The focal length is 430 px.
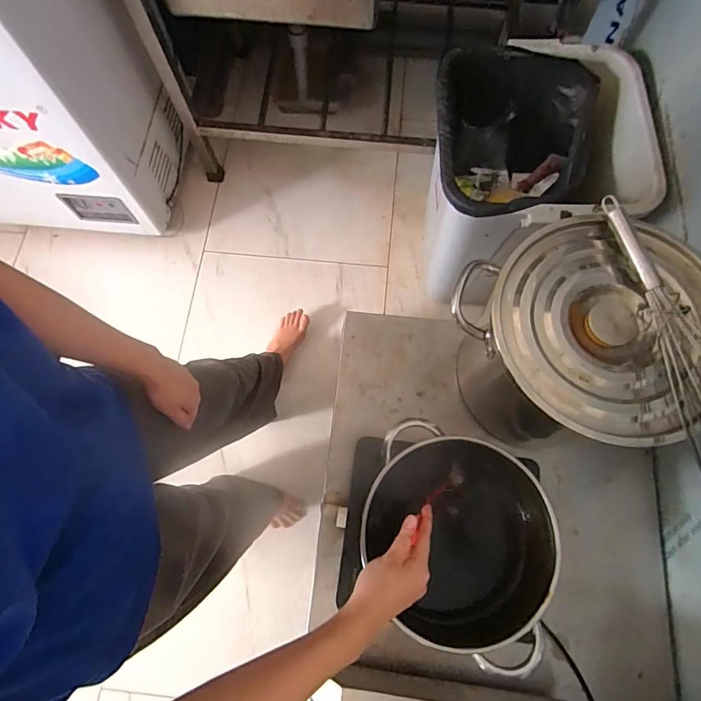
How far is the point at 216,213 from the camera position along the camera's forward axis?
1.377m

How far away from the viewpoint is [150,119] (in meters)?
1.121

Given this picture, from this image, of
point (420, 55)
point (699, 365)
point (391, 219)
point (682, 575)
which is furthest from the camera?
point (420, 55)

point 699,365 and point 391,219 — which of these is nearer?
point 699,365

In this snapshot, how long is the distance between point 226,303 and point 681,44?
1.187 meters

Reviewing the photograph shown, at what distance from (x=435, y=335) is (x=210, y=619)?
0.840 metres

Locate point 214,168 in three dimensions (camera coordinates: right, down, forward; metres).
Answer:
(-0.436, -0.581, 1.371)

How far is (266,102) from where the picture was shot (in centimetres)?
147.5

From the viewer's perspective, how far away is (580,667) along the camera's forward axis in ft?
2.247

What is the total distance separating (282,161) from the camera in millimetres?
1414

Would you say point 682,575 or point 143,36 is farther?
point 143,36

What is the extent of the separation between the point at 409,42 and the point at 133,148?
1.052 m

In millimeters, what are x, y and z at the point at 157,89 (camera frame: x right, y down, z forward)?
(-507, -685, 1127)

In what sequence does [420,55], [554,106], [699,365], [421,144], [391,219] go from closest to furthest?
[699,365] → [554,106] → [421,144] → [391,219] → [420,55]

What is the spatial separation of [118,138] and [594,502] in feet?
4.222

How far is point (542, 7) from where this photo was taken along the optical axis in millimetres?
1501

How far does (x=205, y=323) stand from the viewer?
1233mm

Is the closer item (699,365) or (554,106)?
(699,365)

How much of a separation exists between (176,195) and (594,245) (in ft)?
3.916

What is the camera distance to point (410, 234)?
1322mm

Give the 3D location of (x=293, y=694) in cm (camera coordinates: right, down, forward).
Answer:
(-4.8, 28.7, 35.9)

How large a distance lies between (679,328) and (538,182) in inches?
24.68

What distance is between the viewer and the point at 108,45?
37.15 inches
